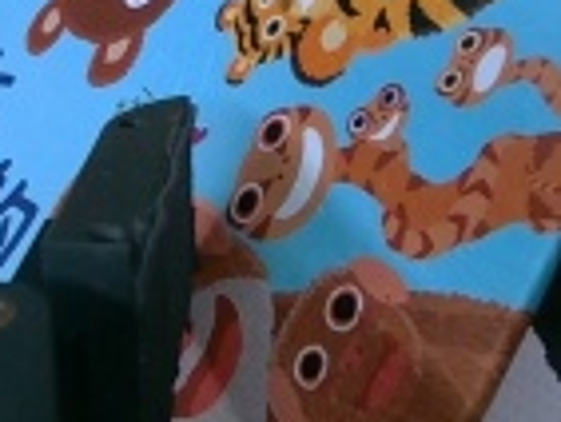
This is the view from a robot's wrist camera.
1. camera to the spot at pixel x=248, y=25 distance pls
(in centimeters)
Roughly 12.3cm from the viewpoint.
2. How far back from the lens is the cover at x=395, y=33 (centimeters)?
The depth is 9.7cm.
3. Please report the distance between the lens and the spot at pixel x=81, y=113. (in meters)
Maybe 0.149m.
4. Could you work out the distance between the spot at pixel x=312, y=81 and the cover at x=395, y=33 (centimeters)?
1.3cm
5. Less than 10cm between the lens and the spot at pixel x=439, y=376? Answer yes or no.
yes
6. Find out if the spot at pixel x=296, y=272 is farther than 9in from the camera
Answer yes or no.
no
